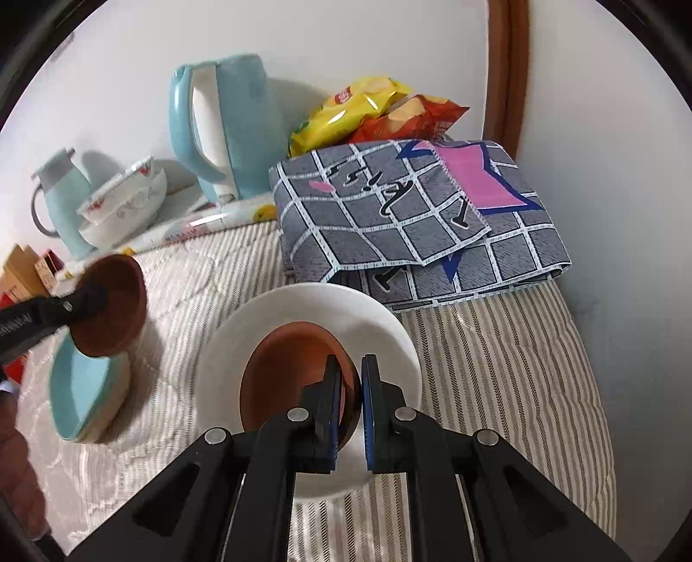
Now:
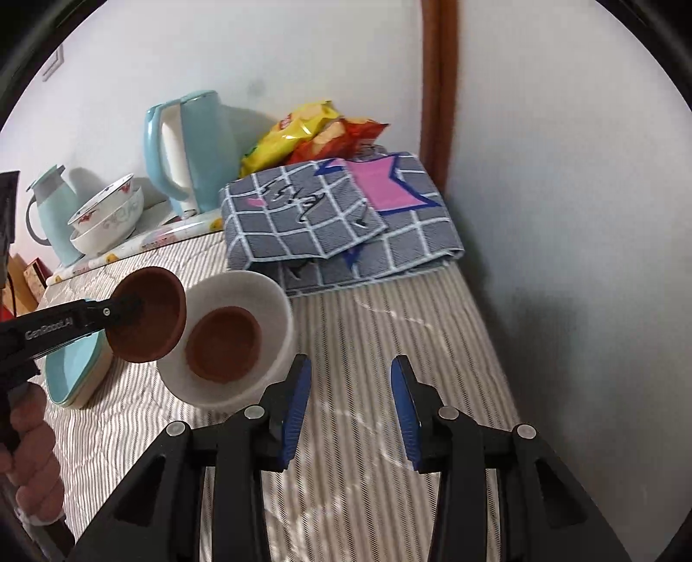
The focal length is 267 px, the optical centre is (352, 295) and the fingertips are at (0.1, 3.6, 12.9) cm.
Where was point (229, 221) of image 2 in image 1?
[289, 209]
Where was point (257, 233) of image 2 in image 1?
[333, 227]
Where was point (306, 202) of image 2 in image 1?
[388, 191]
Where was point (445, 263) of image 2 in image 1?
[548, 278]
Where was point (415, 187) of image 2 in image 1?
[512, 184]
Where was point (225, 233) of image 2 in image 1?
[279, 225]
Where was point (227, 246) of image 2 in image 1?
[287, 242]
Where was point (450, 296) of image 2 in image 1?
[556, 318]
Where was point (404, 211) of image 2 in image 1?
[505, 211]
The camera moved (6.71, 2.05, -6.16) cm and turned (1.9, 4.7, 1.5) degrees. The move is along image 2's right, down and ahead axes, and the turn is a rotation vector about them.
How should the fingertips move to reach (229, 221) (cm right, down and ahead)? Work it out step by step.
Same point in image 1: (289, 209)
Lens distortion: too large to triangulate
Estimated depth ≈ 26.7 cm
Right of the camera ≈ -13.8 cm
Down from the camera ≈ -8.3 cm
Offset = (right, down, depth) − fingertips = (-13.8, -8.3, 26.7) − (0.1, 3.6, 12.9) = (-13.9, -11.9, 13.8) cm
Between the fingers? no
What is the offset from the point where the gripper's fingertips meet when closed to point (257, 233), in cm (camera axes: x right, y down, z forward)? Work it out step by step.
Same point in image 1: (333, 227)
Lens distortion: too large to triangulate
Estimated depth ≈ 25.7 cm
Right of the camera ≈ -9.7 cm
Down from the camera ≈ -6.4 cm
Offset = (right, down, depth) − fingertips = (-9.7, -6.4, 25.7) − (0.1, 3.6, 12.9) = (-9.8, -10.0, 12.8) cm
Between the fingers? no
